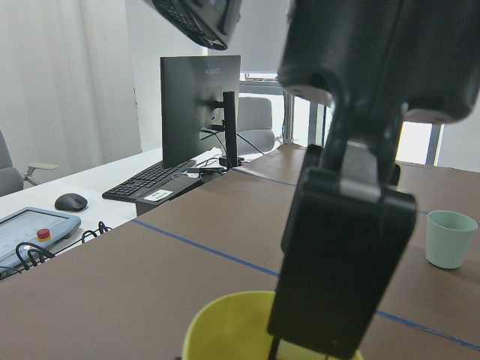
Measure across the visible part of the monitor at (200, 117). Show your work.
True size ≈ 31.4 cm
Edges: (199, 56), (201, 152)
Apparent size = √((201 - 199)² + (152 - 56)²) = 96 px
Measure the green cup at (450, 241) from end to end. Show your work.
True size ≈ 10.0 cm
Edges: (449, 269), (453, 212)
Apparent size = √((453 - 449)² + (269 - 212)²) = 57 px
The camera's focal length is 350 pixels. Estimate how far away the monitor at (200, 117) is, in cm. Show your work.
Depth = focal length · true size / apparent size = 350 · 31.4 / 96 = 114.5 cm
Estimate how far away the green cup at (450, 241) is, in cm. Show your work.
Depth = focal length · true size / apparent size = 350 · 10.0 / 57 = 61.4 cm
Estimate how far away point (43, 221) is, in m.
0.96
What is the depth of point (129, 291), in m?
0.57
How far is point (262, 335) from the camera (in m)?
0.17
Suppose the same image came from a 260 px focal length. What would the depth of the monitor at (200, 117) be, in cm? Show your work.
Depth = focal length · true size / apparent size = 260 · 31.4 / 96 = 85.0 cm
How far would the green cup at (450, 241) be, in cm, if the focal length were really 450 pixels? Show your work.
Depth = focal length · true size / apparent size = 450 · 10.0 / 57 = 78.9 cm
